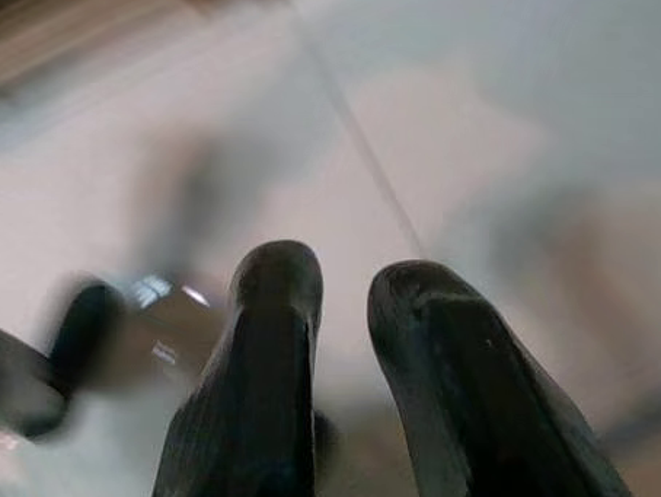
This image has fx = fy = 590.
Input: So how far away from us is the spot at pixel x=98, y=270 in this picture in cm? Roughly is fine. Just the number.
Output: 67
Input: what is distance of the spot at pixel x=409, y=147 to the camera
(Unit: cm) Roughly is fine. Just the number.
Output: 69
Input: Hey, which is nearer the camera, the spot at pixel x=366, y=188 or the spot at pixel x=236, y=305?
Output: spot at pixel x=236, y=305
Input: The spot at pixel x=390, y=185 is how far from the camera in cm? Roughly is fine. Just the number.
Output: 68
Input: In this picture, how far from the camera is the spot at pixel x=239, y=312 in cm? Roughly is fine. Just the number.
Output: 8
Input: depth of the spot at pixel x=310, y=110
(Unit: cm) Roughly is fine. Just the number.
Output: 67
